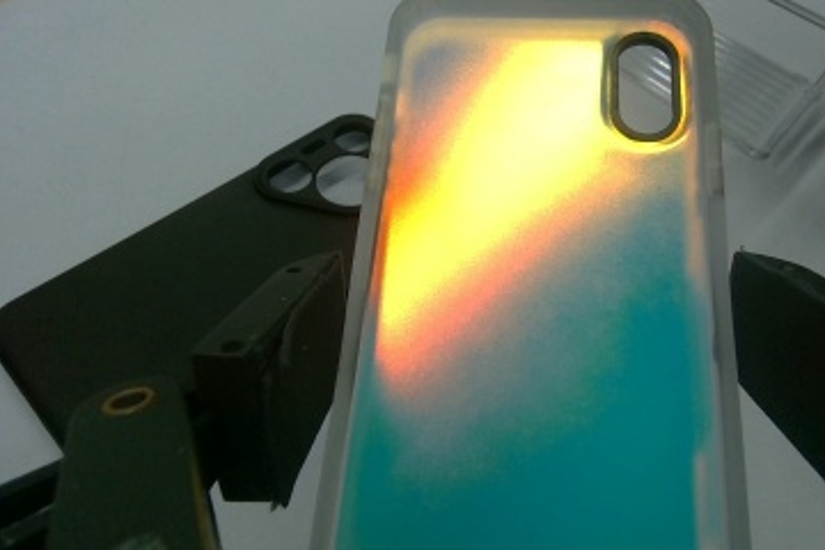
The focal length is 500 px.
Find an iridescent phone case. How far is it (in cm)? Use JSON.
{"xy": [532, 429], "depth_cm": 7.9}
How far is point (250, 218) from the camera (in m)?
0.20
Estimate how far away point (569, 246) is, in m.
0.09
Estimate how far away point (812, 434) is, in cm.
7.8
